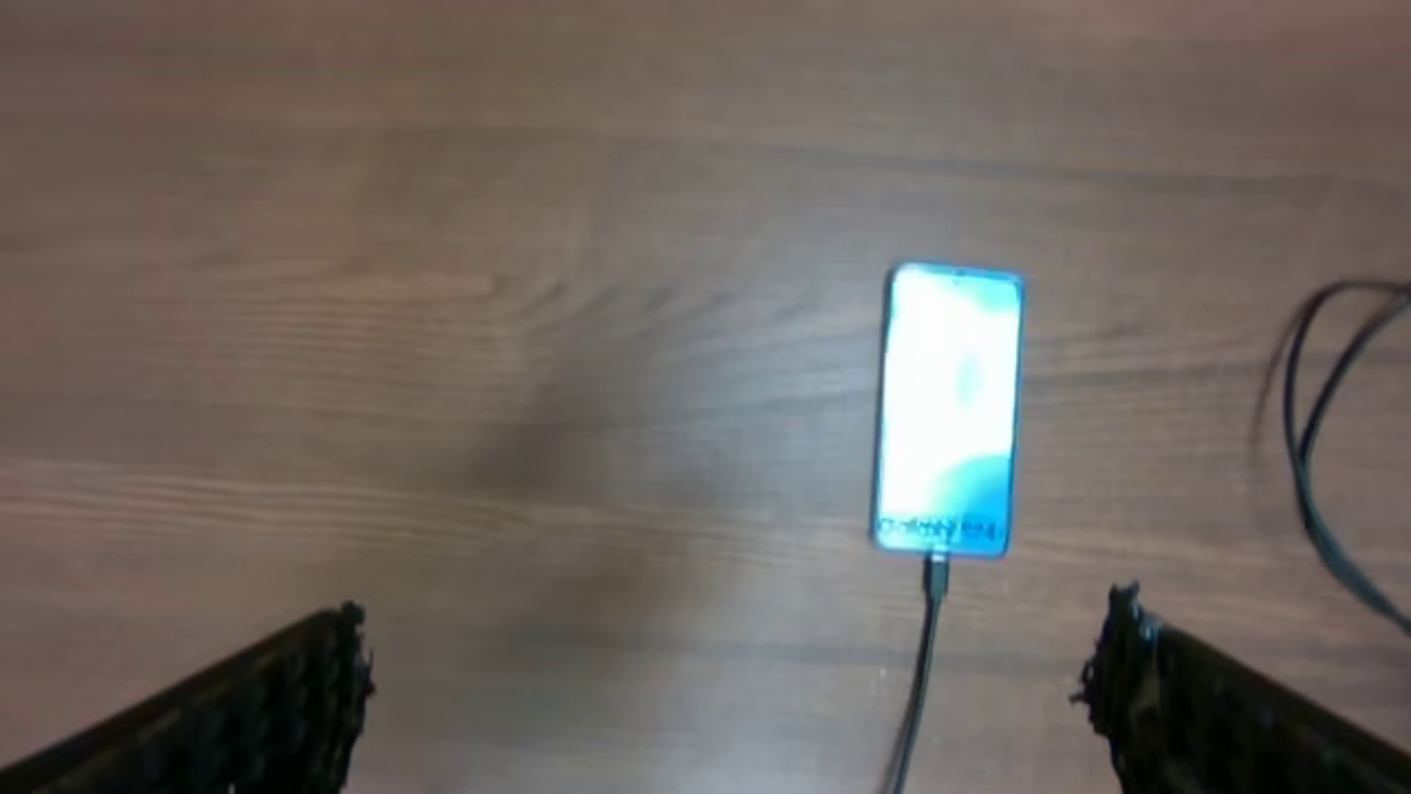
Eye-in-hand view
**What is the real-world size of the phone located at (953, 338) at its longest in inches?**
6.3

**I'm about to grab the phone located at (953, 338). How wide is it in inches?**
3.0

